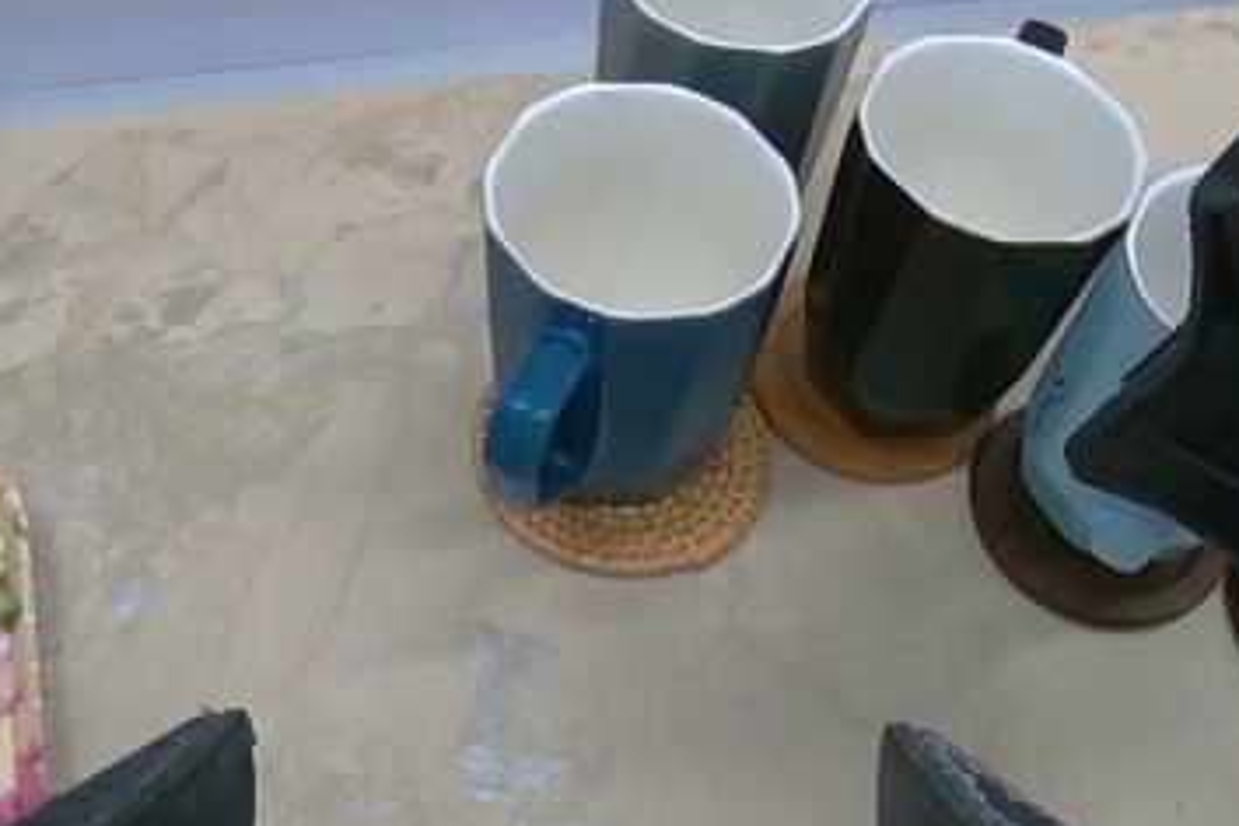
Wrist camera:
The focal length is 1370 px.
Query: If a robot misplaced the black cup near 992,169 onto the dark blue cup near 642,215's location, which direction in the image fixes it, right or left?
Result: Right
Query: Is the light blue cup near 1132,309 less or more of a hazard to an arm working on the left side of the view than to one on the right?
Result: Less
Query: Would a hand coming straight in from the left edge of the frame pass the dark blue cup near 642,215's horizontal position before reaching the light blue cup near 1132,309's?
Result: Yes
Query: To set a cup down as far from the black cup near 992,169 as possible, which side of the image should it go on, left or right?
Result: Left
